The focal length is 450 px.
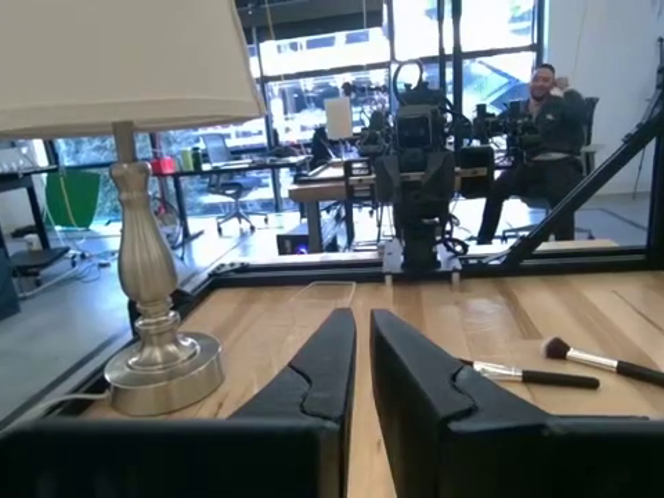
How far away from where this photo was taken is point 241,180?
4.887 metres

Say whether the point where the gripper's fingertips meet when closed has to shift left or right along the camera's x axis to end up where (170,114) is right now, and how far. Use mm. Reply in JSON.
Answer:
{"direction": "left", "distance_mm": 132}

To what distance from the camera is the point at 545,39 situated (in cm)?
412.3

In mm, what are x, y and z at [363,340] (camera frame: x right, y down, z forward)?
(39, 115, 562)

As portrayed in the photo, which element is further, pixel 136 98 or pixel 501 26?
pixel 501 26

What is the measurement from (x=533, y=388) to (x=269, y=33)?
472.1 centimetres

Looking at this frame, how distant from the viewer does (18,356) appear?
2563 millimetres

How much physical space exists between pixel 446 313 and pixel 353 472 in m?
0.311

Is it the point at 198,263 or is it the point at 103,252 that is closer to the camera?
the point at 198,263

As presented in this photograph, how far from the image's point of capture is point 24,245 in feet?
14.733

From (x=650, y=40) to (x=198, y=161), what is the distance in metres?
4.254

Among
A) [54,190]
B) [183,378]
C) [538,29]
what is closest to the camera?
[183,378]

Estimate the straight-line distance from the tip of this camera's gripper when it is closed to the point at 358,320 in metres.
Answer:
0.516

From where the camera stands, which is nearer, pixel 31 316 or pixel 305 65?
pixel 31 316

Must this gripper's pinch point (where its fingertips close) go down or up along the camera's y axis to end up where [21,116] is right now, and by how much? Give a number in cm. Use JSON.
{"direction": "up", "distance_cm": 11.6}

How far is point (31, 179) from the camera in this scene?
13.613 feet

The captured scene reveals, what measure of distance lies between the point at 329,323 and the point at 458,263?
26.50 inches

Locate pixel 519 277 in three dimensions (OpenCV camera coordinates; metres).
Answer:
(0.300, 0.046, 0.722)

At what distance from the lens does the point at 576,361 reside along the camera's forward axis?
470 millimetres

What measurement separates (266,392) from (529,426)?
0.037 m

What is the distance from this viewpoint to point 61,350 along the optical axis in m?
2.595

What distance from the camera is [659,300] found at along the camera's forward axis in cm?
59.2

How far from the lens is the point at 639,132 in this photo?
645mm

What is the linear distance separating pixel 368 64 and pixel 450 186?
162.65 inches

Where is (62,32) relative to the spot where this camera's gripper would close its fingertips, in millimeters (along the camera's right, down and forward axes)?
(-199, -174, 203)

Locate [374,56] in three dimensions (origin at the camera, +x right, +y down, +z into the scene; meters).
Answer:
(0.400, -1.842, 4.291)

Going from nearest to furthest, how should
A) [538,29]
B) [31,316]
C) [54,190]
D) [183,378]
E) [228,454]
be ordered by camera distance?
[228,454] < [183,378] < [31,316] < [538,29] < [54,190]
